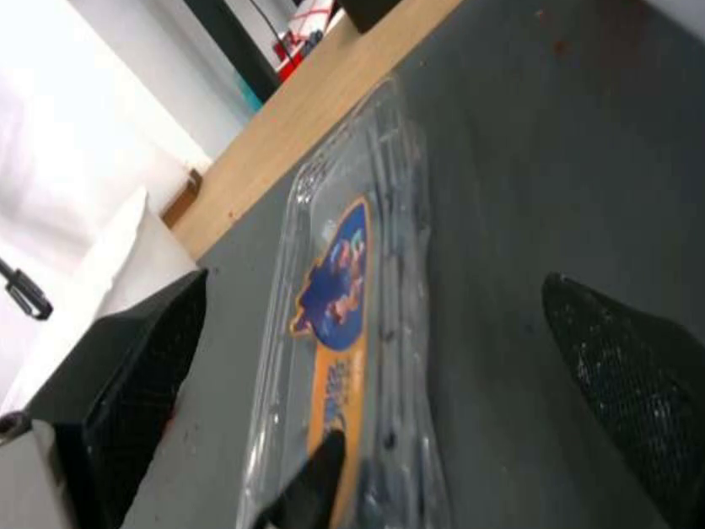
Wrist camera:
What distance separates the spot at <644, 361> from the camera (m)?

About 0.083 meters.

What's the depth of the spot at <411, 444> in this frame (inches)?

About 7.1 inches.

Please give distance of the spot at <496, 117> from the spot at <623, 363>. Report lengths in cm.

About 18.2 centimeters.

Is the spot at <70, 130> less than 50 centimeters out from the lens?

No.

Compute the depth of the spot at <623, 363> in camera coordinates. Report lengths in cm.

About 8.9 centimeters.

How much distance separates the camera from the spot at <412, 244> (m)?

About 0.241 meters.

